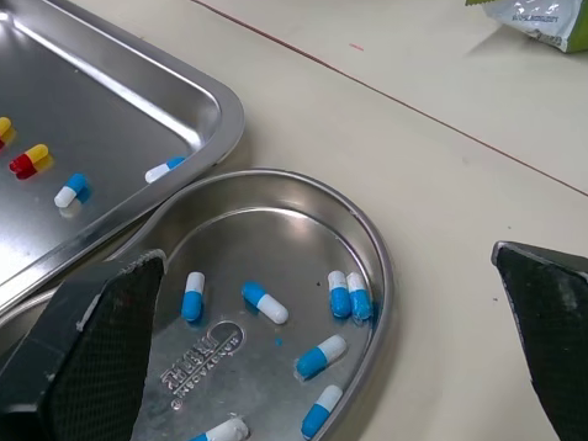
> Give an estimate of the distance between the surface at (120, 436) and the surface at (136, 9). I need it in centimeters. Roughly is fine. Reply in plain English.
As the crow flies, the surface at (120, 436) to the surface at (136, 9) is 37 cm.
> Measure how much further back the surface at (531, 180) is relative to the surface at (153, 293). I need it in centimeters. Roughly is fine. Reply in plain English.
Behind the surface at (153, 293), at a greater camera distance, sits the surface at (531, 180), by 15 cm.
> Report the point-to-point distance between the surface at (491, 144) and the surface at (531, 180). I need it in centimeters. Roughly is fine. Reply in plain English.
Measured in 3D, the distance from the surface at (491, 144) to the surface at (531, 180) is 3 cm.
